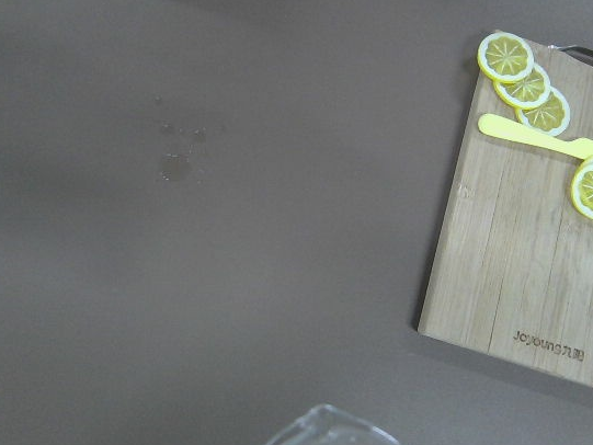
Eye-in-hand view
Relative to the camera, the point at <147, 47> sits at a depth of 0.503 m.
Taking depth into account, the point at <147, 47> and the point at <345, 324> are 0.335 m apart.
From the lens, the point at <451, 240> is about 0.486 m away.
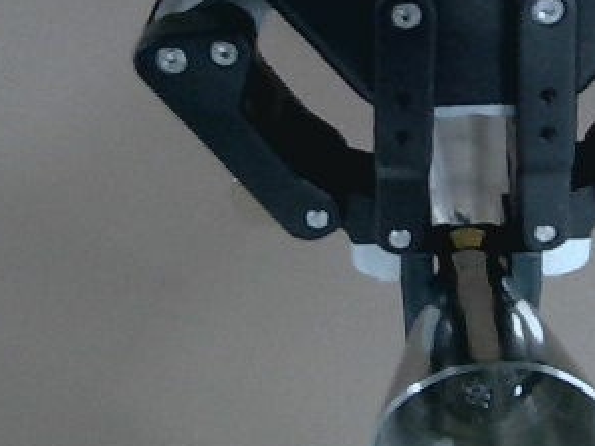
Relative to the camera, the point at <567, 136> sits at a depth of 0.172 m.
Taking depth into account, the point at <567, 136> and the point at <190, 235> are 0.284 m apart.
From the lens, the point at <533, 170> is about 0.179 m away.
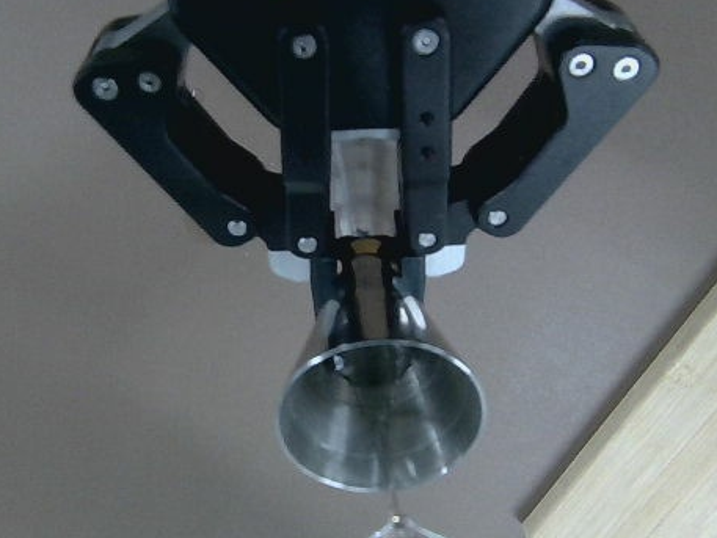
Relative to the camera, the point at <377, 121> sits at a depth of 0.164 m.
Taking depth into account, the point at <361, 138> and the point at <463, 532> are 0.377 m apart.
From the lens, the point at <72, 472> is about 0.463 m away.
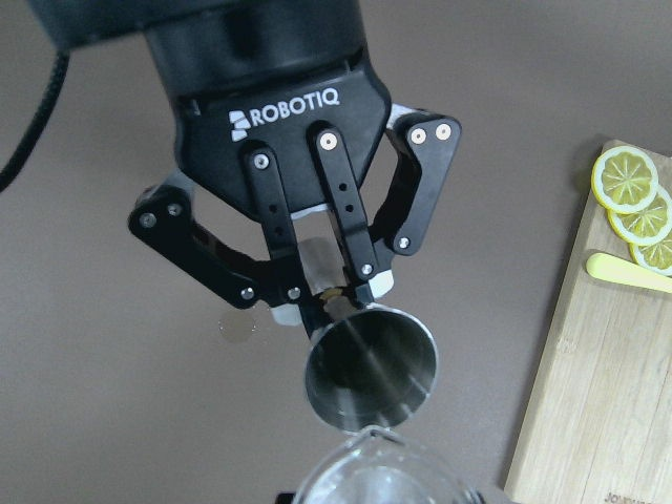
Relative to the camera, the point at <192, 49> sits at a depth of 0.157 m.
Taking depth into account, the point at <395, 418> and the point at <77, 215> are 0.324 m apart.
From the lens, the point at <395, 418> is about 0.185 m away.
